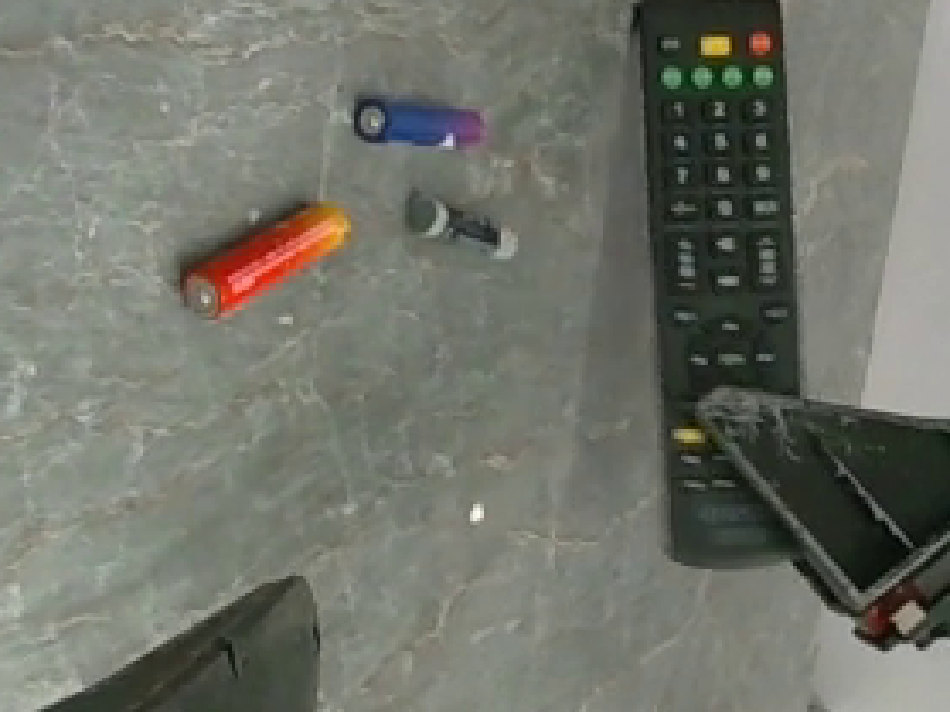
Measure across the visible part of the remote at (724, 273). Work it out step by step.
Actual span ≈ 18.7 cm
Opposite edges: (708, 1), (742, 562)
Span in pixels = √((742 − 708)² + (562 − 1)²) = 562 px
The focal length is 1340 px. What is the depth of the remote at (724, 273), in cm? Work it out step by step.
Distance = focal length × actual span / span in pixels = 1340 × 18.7 / 562 = 44.6 cm
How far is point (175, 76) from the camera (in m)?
0.255
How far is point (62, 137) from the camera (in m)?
0.233
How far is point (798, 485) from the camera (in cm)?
40.7
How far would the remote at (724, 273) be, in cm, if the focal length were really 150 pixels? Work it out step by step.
Distance = focal length × actual span / span in pixels = 150 × 18.7 / 562 = 5.0 cm
